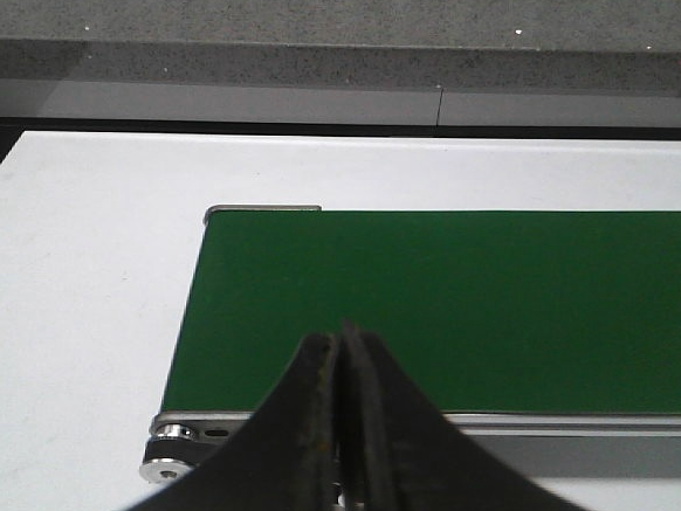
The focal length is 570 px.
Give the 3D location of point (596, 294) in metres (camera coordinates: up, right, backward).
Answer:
(-0.023, 0.152, -0.345)

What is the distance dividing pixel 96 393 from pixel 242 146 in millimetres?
278

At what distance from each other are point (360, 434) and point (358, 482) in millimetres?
11

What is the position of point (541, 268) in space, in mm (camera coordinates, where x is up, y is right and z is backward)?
(-8, 125, -359)

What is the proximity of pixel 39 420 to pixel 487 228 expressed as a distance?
12.18 inches

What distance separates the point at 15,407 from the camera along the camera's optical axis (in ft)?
1.202

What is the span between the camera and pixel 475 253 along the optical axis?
367 mm

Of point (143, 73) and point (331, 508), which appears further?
point (143, 73)

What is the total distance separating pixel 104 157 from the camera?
1.798 feet

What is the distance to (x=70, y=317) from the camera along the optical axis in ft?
1.361

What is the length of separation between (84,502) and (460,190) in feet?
1.220

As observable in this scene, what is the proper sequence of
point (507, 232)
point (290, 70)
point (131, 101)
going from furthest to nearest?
point (131, 101) > point (290, 70) > point (507, 232)

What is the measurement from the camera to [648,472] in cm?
33.9

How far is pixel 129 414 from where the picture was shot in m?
0.365

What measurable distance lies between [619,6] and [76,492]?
24.17 inches

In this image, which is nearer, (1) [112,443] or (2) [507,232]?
(1) [112,443]

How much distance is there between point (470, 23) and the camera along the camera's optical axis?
1.753 feet

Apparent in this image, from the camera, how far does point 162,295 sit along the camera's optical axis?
0.431m

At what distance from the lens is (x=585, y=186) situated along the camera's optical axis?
520 millimetres

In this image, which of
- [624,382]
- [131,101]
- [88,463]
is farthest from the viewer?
[131,101]

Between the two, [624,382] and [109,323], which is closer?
[624,382]

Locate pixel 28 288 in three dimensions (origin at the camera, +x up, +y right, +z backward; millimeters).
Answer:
(-24, -234, -433)

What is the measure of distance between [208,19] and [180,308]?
11.33 inches
